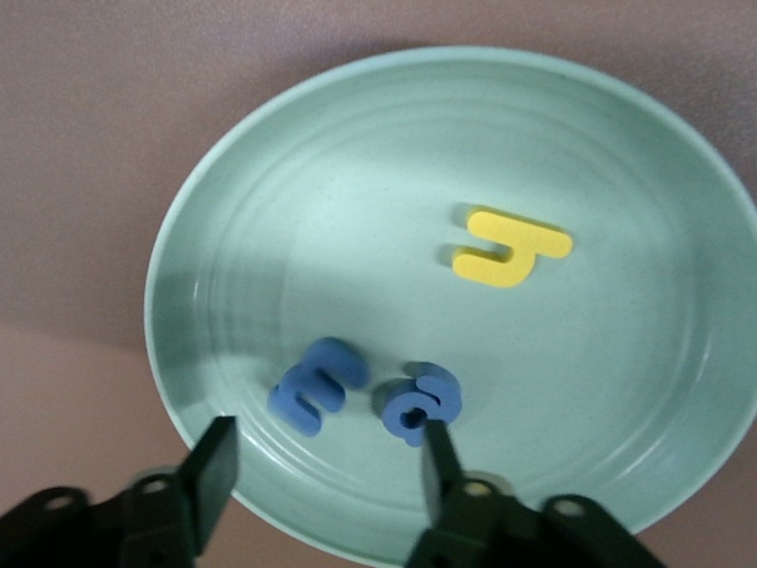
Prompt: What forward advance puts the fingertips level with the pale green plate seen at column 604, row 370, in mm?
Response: 14 millimetres

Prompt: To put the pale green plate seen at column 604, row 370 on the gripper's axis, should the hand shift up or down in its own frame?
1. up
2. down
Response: 1. up

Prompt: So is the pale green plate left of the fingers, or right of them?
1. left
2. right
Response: 2. right

